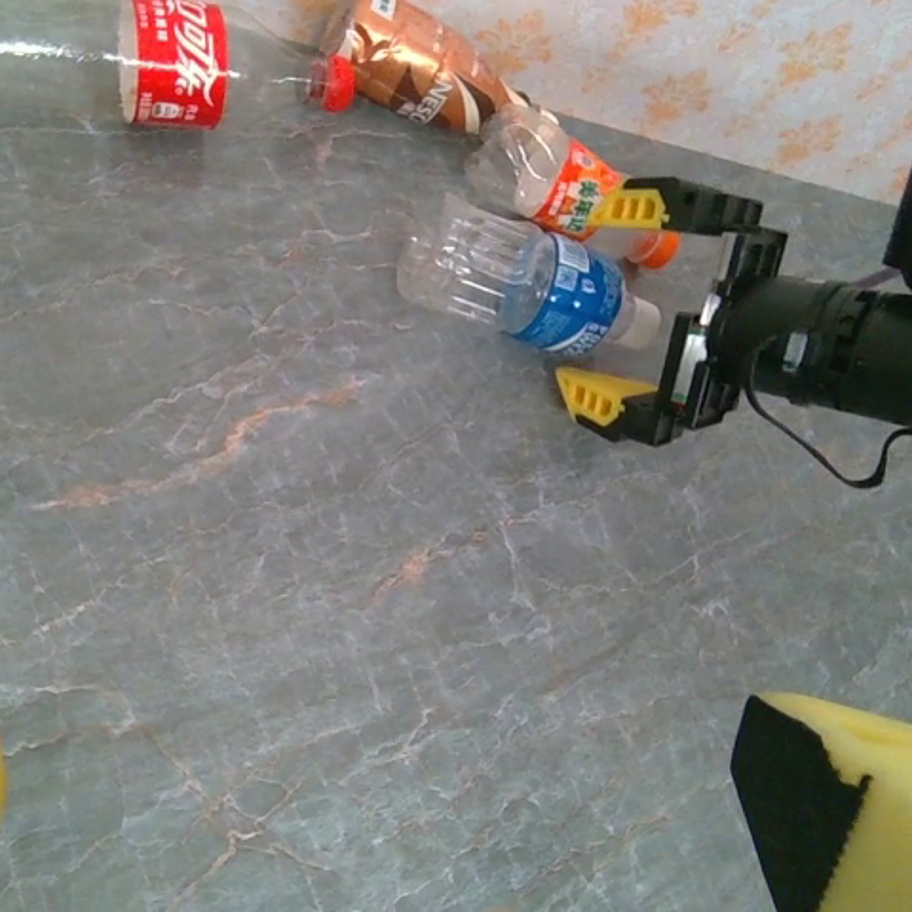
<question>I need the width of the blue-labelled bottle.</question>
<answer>0.061 m</answer>
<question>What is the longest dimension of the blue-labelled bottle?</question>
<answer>0.163 m</answer>
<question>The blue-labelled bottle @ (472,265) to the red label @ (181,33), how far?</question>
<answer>0.187 m</answer>
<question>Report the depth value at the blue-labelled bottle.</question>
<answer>0.402 m</answer>
